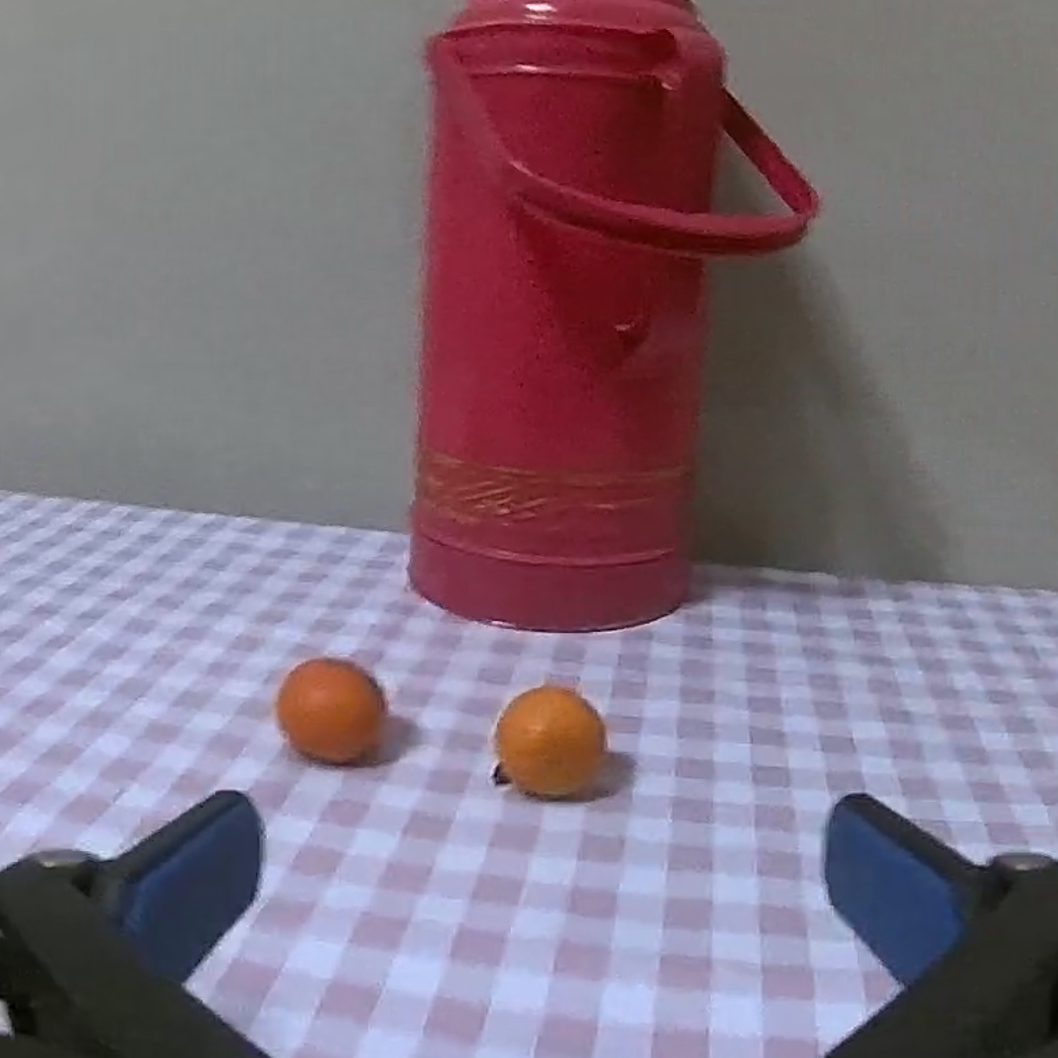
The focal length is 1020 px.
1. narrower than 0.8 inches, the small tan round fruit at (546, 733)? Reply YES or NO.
NO.
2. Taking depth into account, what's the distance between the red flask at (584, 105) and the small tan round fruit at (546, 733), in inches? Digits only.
10.7
